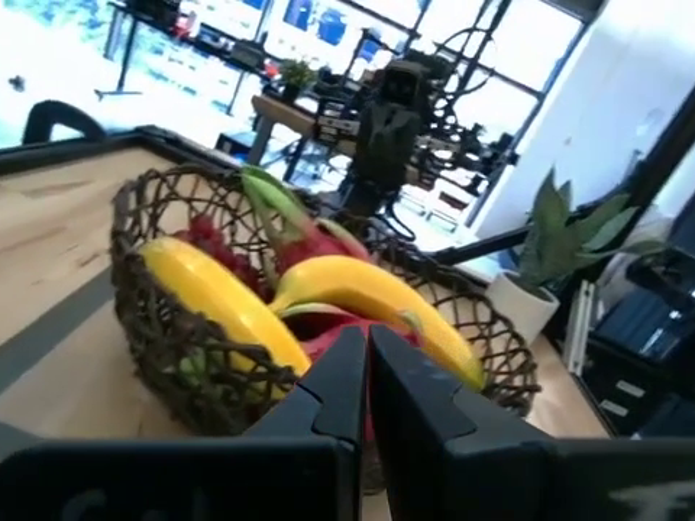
Prompt: Pixel (129, 304) is how far from the camera?
A: 513 millimetres
B: 240 millimetres
C: 1097 millimetres
Response: B

Prompt: I'd like to know the distance between pixel (94, 320) and pixel (232, 287).
A: 159 millimetres
B: 90 millimetres
C: 281 millimetres
D: 496 millimetres
Response: A

Prompt: Depth of pixel (94, 320) from the viewer?
A: 341 millimetres
B: 621 millimetres
Response: A

Prompt: Depth to pixel (352, 311), please.
A: 190 millimetres
B: 578 millimetres
C: 332 millimetres
D: 1009 millimetres
Response: C

